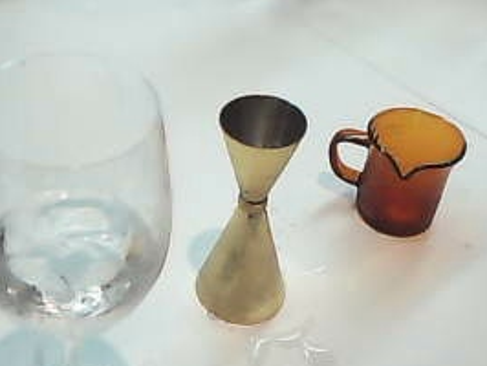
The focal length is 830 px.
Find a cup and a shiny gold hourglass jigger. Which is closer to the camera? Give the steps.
Cup: pixel (414, 145), depth ≈ 52.2 cm
Shiny gold hourglass jigger: pixel (238, 282), depth ≈ 45.2 cm
Compare the depths: 45.2 < 52.2
Closer to the camera: shiny gold hourglass jigger
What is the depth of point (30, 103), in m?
0.30
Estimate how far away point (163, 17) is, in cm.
71.0
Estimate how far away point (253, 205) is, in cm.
43.1
